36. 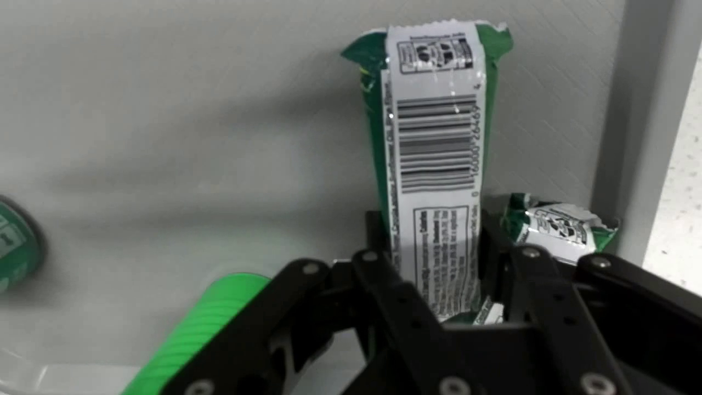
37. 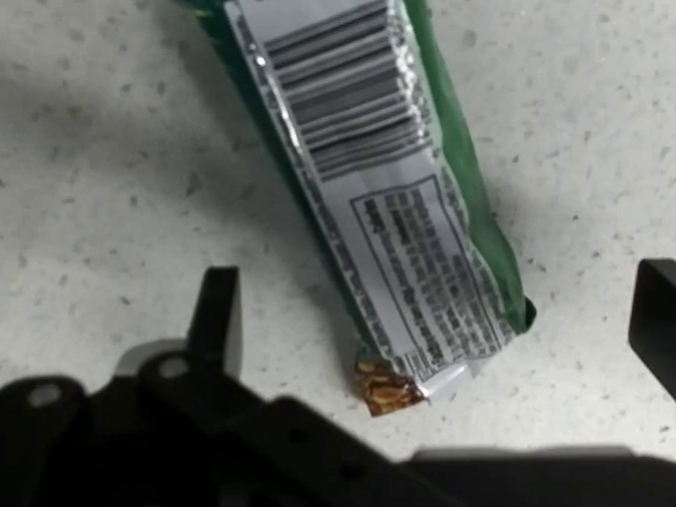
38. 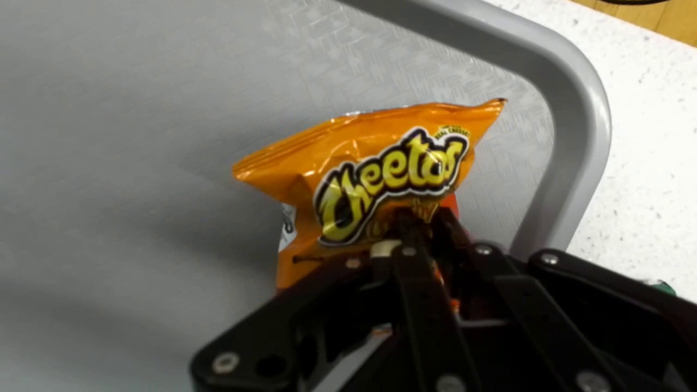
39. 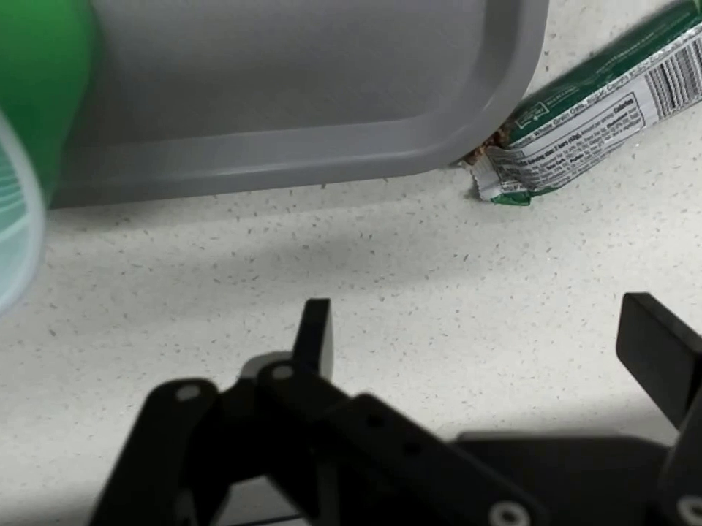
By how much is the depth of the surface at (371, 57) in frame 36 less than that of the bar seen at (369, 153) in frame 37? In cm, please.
2.6 cm
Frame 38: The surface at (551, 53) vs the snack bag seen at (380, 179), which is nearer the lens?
The snack bag seen at (380, 179)
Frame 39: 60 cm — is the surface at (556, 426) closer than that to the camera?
Yes
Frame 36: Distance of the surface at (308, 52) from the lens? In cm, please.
Around 16.9 cm
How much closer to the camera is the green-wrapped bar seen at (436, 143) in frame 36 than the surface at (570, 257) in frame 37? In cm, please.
7.0 cm
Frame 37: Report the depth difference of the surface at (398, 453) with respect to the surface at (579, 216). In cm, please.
Around 3.8 cm
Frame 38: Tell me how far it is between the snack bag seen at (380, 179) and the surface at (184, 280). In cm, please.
Around 13.5 cm
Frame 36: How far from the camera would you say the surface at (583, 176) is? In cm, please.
Around 18.0 cm
